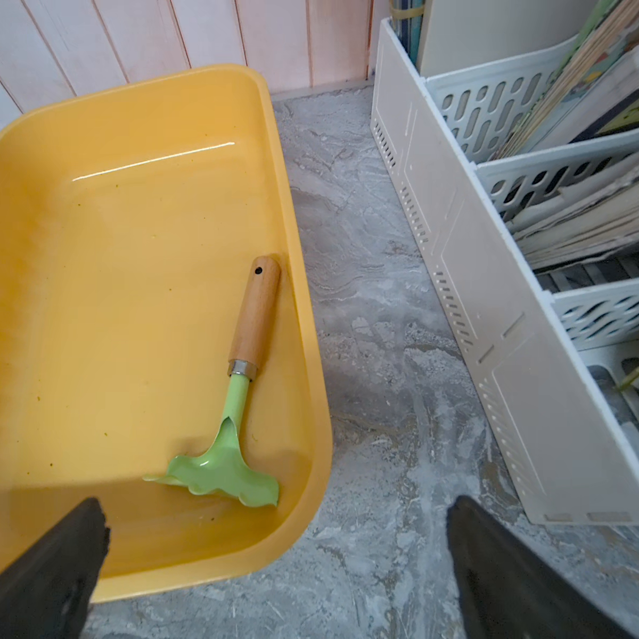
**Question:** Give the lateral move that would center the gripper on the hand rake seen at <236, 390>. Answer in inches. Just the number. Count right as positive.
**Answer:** -1.2

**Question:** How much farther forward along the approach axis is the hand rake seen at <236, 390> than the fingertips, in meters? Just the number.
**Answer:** 0.128

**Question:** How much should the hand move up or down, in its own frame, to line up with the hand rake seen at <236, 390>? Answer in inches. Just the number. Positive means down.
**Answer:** 2.3

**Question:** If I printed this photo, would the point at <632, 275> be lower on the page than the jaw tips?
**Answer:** no

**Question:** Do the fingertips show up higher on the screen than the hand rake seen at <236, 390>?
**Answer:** no

